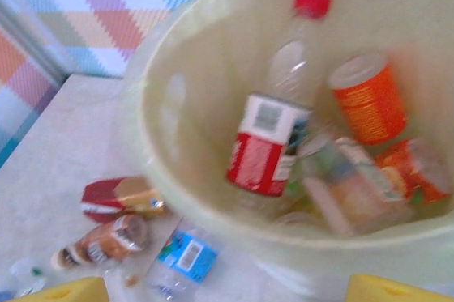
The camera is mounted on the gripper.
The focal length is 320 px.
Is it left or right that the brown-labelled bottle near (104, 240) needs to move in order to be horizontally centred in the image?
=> right
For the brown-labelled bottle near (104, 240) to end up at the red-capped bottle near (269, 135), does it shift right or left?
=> right
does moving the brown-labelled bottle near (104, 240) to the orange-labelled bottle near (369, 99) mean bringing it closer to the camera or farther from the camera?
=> closer
